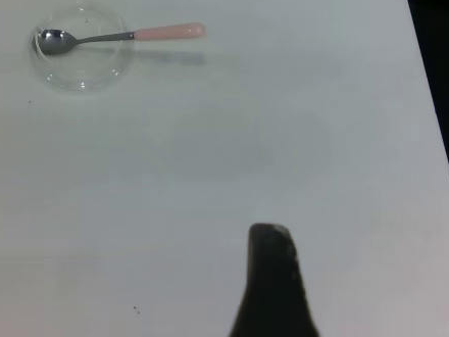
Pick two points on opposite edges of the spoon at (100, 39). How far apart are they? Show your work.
True size: about 14.5 cm
Opposite edges: (33, 43), (204, 35)
Size in the image = sqrt((204 - 33)^2 + (43 - 35)^2) = 171 px
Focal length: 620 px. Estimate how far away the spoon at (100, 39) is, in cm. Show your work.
Distance = focal length * true size / size in the image = 620 * 14.5 / 171 = 52.6 cm
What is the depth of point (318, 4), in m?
0.564
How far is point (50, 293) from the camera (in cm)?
43.6
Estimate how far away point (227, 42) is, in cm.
54.1
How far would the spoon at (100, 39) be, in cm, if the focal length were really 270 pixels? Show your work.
Distance = focal length * true size / size in the image = 270 * 14.5 / 171 = 22.9 cm
